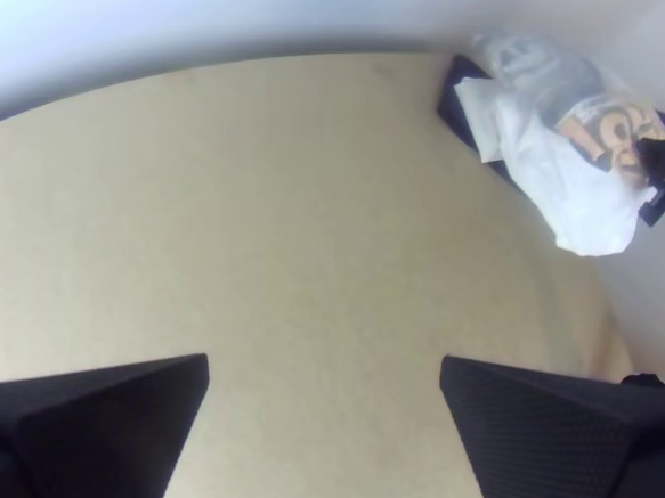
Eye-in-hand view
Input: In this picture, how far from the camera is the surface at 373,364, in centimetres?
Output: The depth is 37.4 cm.
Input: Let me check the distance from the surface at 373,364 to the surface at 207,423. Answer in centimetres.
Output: Best guess: 17.0 cm.
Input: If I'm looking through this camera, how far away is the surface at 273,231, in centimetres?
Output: Estimated at 37.7 cm.
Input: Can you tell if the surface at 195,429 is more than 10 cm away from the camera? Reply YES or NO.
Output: YES
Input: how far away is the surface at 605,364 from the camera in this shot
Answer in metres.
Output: The camera is 0.582 m from the surface at 605,364.
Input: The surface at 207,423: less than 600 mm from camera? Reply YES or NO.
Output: YES
